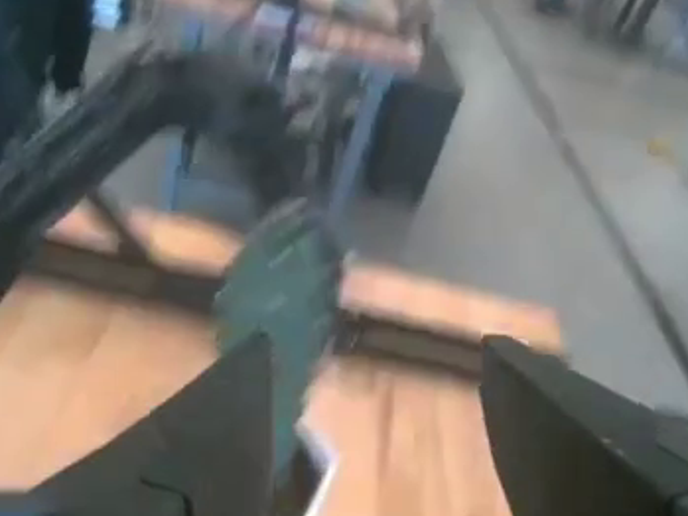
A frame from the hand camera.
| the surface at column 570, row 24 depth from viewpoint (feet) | 19 |
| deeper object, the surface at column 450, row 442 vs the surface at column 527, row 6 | surface at column 527, row 6 |
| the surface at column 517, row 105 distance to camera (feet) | 14 |
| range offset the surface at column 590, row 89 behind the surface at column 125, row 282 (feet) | 14 |
